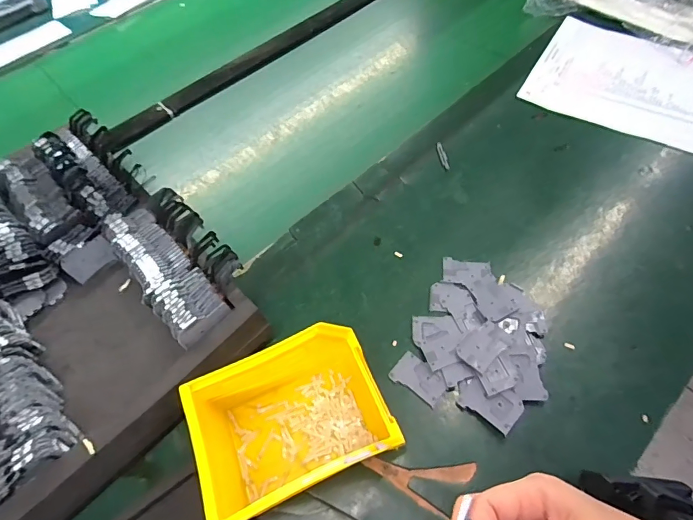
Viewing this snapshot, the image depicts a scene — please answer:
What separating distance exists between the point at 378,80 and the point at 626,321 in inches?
17.57

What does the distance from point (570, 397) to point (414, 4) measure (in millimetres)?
644

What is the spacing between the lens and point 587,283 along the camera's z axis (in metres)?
0.397

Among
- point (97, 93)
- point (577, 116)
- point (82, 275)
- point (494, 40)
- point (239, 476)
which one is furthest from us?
point (97, 93)

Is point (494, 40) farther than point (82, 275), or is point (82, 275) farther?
point (494, 40)

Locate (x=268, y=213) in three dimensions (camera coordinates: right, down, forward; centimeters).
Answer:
(-8.8, -5.4, 48.0)

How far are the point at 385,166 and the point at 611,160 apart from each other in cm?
26.0

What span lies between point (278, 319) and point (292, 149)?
0.786 feet

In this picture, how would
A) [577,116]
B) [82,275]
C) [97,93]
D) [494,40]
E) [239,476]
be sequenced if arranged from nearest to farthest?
1. [239,476]
2. [82,275]
3. [577,116]
4. [494,40]
5. [97,93]

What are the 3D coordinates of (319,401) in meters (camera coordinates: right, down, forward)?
(-0.023, 0.124, 0.364)

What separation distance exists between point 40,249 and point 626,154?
648 millimetres

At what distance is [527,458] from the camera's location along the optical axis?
12.90 inches

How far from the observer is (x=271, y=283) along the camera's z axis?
1.428 feet

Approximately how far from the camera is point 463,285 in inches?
16.19

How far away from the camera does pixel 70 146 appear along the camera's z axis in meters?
0.515

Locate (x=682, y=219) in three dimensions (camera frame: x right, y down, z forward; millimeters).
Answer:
(350, -42, 408)

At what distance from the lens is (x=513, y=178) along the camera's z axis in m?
0.473

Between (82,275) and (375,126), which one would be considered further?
(375,126)

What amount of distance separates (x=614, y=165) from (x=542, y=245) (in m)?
0.136

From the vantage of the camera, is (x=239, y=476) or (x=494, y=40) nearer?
(x=239, y=476)

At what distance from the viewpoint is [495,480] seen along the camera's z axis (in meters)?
0.325

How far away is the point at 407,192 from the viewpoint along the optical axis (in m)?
0.482

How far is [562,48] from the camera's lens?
545 mm
